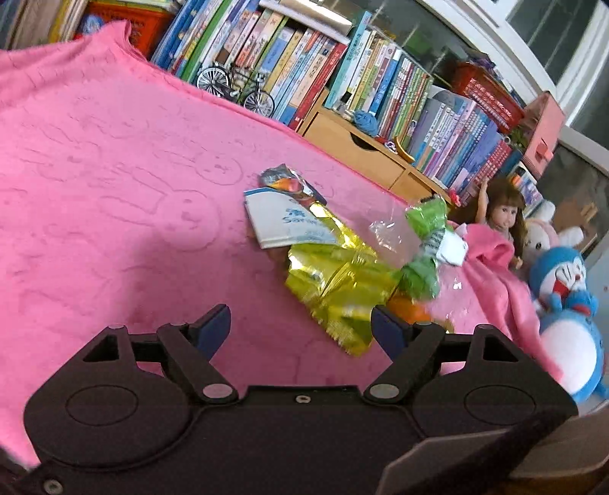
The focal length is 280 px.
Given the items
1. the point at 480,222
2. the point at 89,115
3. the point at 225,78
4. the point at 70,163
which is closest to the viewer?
the point at 70,163

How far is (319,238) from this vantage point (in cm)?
21.4

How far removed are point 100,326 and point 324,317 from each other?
0.160 metres

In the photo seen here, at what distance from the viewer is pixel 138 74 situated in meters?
0.408

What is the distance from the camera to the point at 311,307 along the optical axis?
208 mm

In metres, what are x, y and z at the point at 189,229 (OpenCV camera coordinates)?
(-0.094, -0.009, 0.224)

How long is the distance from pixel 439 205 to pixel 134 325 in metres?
0.293

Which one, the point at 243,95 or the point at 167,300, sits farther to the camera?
the point at 243,95

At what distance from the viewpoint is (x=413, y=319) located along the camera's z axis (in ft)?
0.814

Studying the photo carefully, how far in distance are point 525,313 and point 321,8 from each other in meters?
0.735

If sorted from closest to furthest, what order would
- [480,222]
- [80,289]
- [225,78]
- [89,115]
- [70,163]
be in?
[80,289], [70,163], [89,115], [225,78], [480,222]

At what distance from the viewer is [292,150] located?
49.3 centimetres

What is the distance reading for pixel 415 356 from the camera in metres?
0.074

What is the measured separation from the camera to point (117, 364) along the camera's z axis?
61 mm

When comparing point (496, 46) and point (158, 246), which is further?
point (496, 46)

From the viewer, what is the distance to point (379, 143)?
60.7cm

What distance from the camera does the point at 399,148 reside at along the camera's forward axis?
2.030 feet

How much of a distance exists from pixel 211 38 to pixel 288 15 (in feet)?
0.544

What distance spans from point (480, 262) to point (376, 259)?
426 mm

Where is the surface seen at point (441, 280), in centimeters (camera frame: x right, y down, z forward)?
(14.5, 4.2, 26.9)

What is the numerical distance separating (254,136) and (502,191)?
0.565m

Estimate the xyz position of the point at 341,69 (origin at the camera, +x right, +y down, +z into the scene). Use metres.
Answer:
(0.084, -0.368, 0.533)
